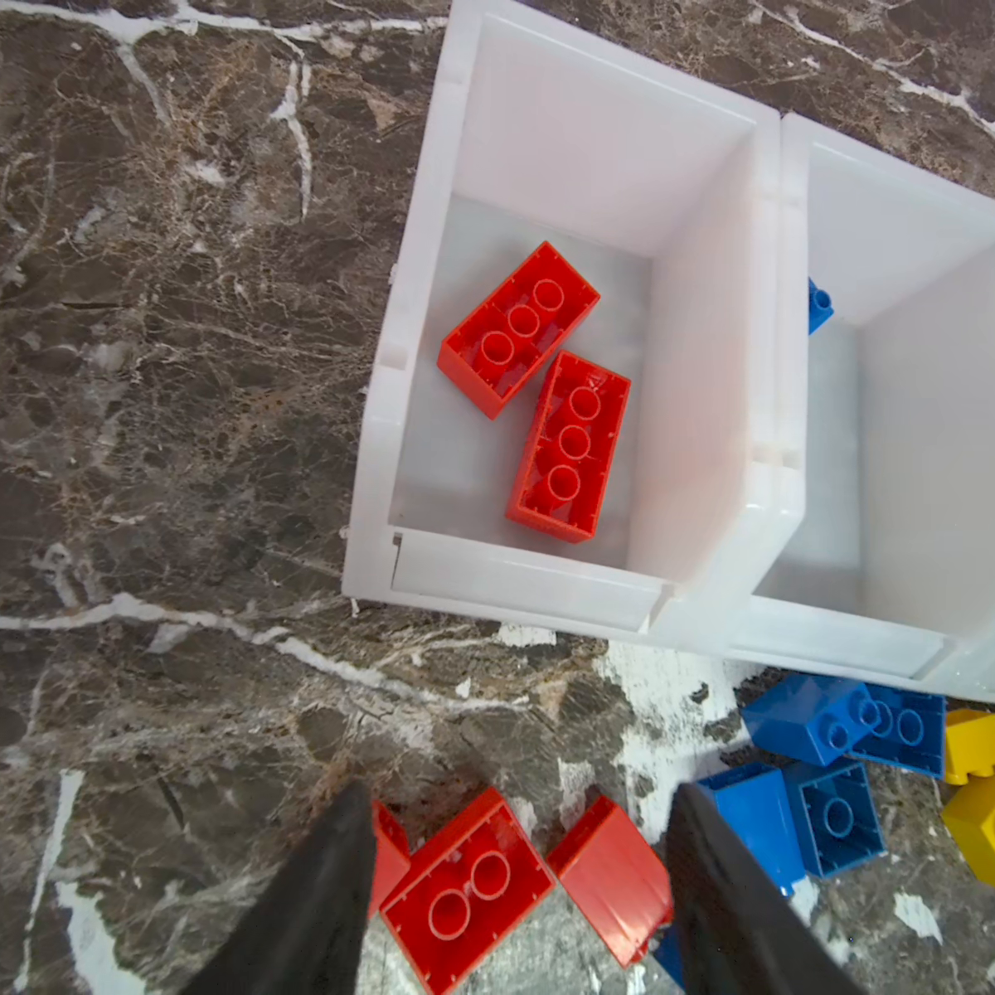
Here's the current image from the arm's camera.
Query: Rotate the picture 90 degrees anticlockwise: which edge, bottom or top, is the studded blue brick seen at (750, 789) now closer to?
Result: top
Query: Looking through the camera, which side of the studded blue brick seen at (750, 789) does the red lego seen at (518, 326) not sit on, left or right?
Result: right
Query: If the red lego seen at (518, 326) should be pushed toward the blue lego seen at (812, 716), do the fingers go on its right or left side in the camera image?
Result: left
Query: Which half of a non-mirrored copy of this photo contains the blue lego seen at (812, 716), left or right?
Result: right
